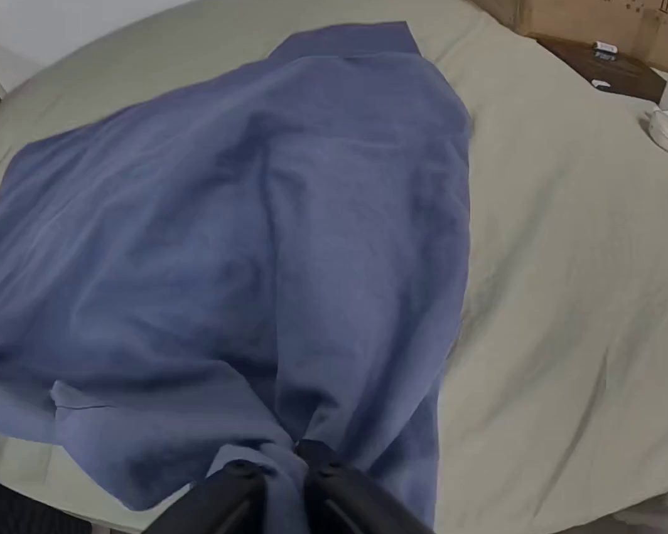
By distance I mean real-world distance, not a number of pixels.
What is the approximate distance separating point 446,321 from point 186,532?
156 mm

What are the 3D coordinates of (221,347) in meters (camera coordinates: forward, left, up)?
(0.192, 0.063, -0.046)

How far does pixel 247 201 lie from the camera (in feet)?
0.786

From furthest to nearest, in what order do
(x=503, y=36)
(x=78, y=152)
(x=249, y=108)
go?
(x=503, y=36)
(x=78, y=152)
(x=249, y=108)

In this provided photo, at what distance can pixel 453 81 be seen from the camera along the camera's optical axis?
36.3 centimetres

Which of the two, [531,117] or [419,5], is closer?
[531,117]

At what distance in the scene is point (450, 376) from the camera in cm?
19.1

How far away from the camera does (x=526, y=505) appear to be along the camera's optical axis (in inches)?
5.78

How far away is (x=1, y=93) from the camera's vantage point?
0.833m

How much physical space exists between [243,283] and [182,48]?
1.845 ft

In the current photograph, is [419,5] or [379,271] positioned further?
[419,5]

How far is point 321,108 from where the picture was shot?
0.285 meters

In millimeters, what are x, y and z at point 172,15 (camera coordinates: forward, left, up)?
(740, 399, 691)

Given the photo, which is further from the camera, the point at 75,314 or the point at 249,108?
the point at 249,108

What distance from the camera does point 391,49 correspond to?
353 mm

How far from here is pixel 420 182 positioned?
0.240 m

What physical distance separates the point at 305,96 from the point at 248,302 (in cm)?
19.4

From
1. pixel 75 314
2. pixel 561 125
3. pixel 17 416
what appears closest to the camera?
pixel 17 416

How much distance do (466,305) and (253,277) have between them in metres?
0.134

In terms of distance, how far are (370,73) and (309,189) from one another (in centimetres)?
17.0

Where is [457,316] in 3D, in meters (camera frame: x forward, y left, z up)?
(0.185, -0.067, -0.025)

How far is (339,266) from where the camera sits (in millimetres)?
194

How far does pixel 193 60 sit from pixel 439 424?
58.4 cm
